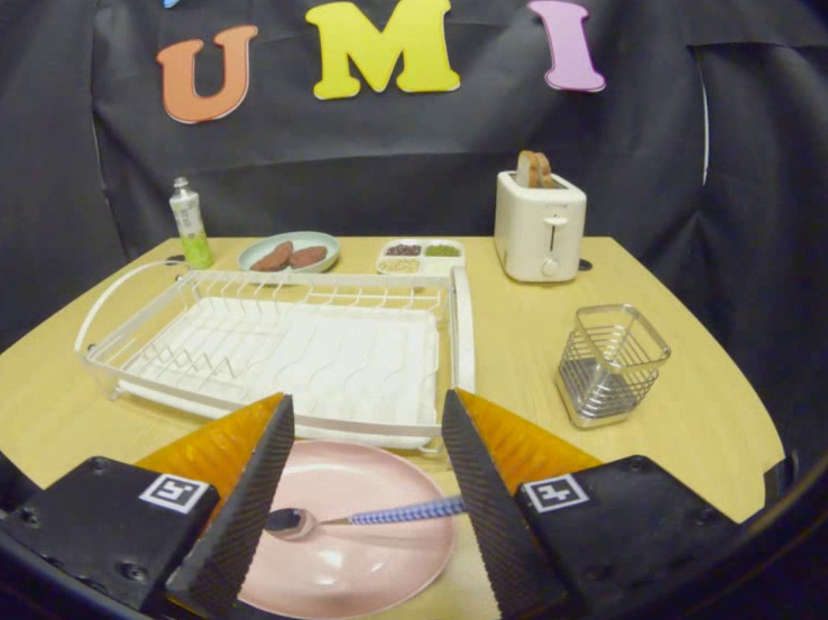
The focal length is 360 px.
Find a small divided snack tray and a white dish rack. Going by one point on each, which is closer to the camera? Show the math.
Small divided snack tray: at (414, 256), depth ~ 68.6 cm
White dish rack: at (345, 340), depth ~ 43.9 cm
Comparison: 43.9 < 68.6
Answer: white dish rack
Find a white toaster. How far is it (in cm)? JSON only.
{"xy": [539, 211], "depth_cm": 50.0}
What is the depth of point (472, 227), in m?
0.86
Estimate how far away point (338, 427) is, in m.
0.24
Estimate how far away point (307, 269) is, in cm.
62.2
